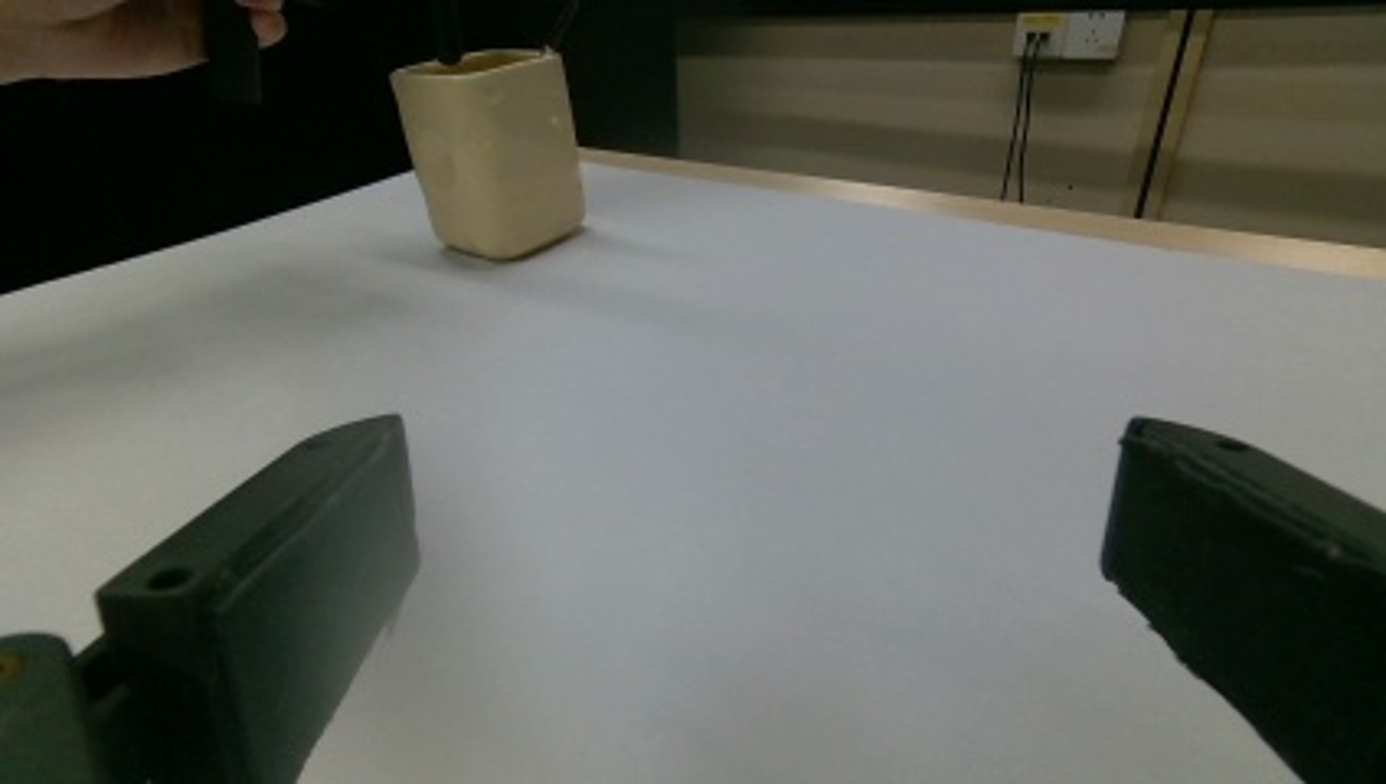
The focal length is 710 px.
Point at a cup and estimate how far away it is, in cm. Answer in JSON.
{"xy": [482, 106], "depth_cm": 38.4}
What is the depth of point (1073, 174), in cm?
132.9
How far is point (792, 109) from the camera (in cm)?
158.2
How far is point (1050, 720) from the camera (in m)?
0.162
